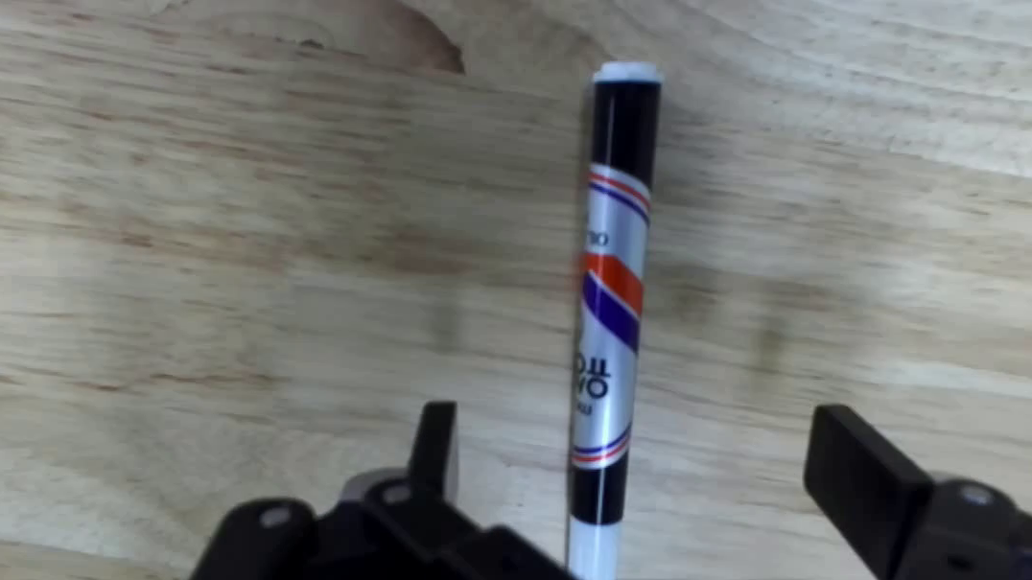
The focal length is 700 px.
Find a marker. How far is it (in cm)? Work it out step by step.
Pixel: (628, 80)
Endpoints: (581, 324), (639, 328)
Apparent size = sqrt((639 - 581)^2 + (328 - 324)^2) = 58 px
Actual size: about 1.5 cm
Depth = focal length * actual size / apparent size = 700 * 1.5 / 58 = 18.1 cm
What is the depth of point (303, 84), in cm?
17.6
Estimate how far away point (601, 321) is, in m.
0.180
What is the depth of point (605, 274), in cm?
17.7
